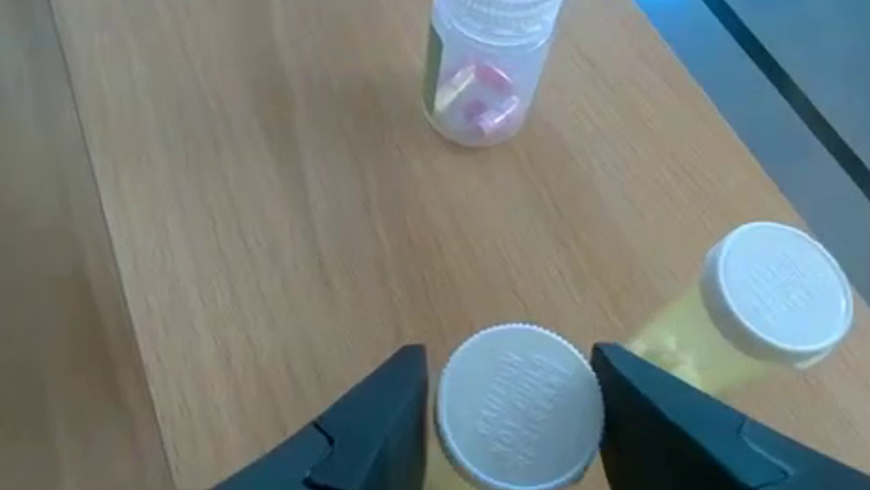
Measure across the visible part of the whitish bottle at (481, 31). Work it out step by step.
Physical size: about 3.2 cm
Endpoints: (431, 23), (551, 43)
Size in pixels = sqrt((551 - 431)^2 + (43 - 23)^2) = 122 px
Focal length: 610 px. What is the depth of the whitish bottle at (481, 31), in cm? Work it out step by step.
Distance from the camera = focal length * physical size / size in pixels = 610 * 3.2 / 122 = 16.0 cm
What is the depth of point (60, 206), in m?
0.317
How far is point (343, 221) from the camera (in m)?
0.171
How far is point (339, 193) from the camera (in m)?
0.174
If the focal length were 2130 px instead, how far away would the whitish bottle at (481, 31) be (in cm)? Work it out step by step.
Distance from the camera = focal length * physical size / size in pixels = 2130 * 3.2 / 122 = 55.9 cm
